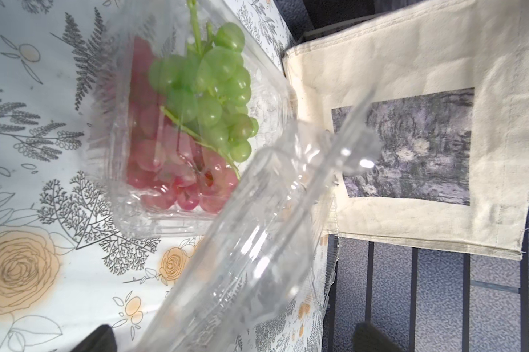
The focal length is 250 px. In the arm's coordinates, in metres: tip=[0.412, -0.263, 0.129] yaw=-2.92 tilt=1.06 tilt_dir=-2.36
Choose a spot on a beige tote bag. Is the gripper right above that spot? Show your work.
Beige tote bag: at (456, 58)
Where the gripper would land: (90, 283)
Gap right in the picture ≈ 0.282 m
Gap up in the picture ≈ 0.195 m
Picture right, in the arm's axes = (cos(yaw), sin(yaw)) = (cos(-2.92), sin(-2.92)) = (-0.976, -0.220)
Picture up, in the arm's axes = (-sin(yaw), cos(yaw)) = (0.220, -0.976)
Move = gap right · picture right + gap up · picture up = 0.282 · (-0.976, -0.220) + 0.195 · (0.220, -0.976) = (-0.232, -0.252) m
Target = tip + move = (0.412, -0.263) + (-0.232, -0.252) = (0.180, -0.515) m
Length of the move = √((-0.232)² + (-0.252)²) = 0.343 m
Lined up (within 0.02 m)? 0.343 ≥ 0.02, so no
